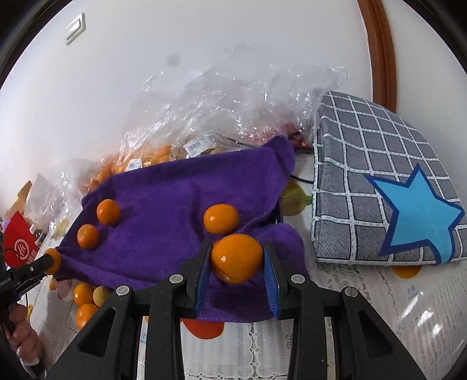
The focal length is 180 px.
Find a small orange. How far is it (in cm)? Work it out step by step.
Pixel: (237, 255)
Endpoints: (219, 240), (253, 275)
Span in the image = sqrt((253 - 219)**2 + (275 - 240)**2) = 49 px
True span ~ 3.0 cm
Depth = focal length * true span / span in the image = 180 * 3.0 / 49 = 11.0 cm
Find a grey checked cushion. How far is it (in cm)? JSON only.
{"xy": [360, 139], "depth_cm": 20.9}
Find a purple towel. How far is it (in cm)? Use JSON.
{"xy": [164, 201], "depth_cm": 25.5}
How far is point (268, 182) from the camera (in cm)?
20.3
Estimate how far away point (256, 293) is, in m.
0.118
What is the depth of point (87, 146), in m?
0.417
